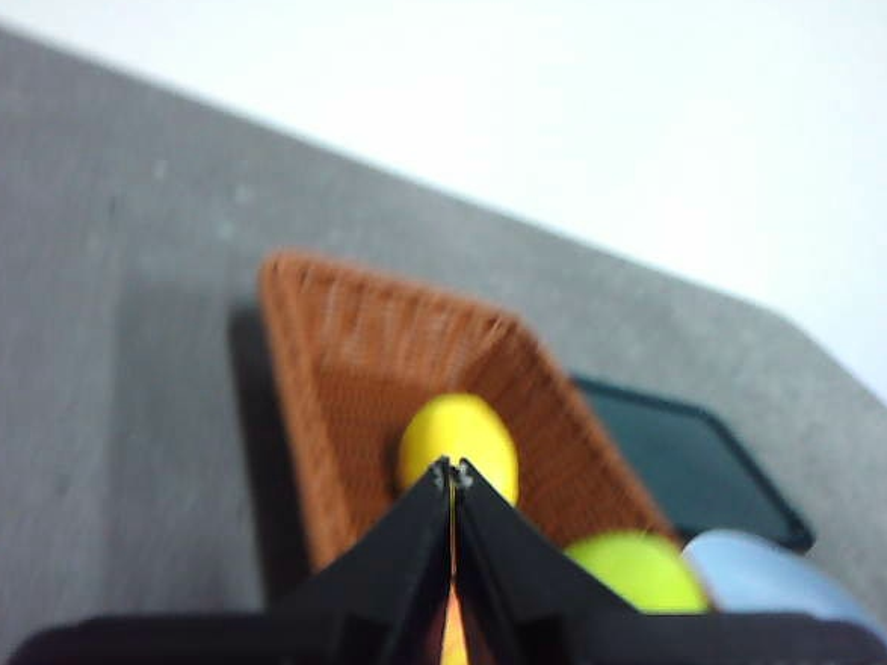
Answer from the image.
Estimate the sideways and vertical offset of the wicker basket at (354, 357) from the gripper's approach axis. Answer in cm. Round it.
left: 6, down: 9
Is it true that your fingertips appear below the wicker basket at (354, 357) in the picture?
yes
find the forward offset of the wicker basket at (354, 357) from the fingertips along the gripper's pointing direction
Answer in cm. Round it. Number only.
28
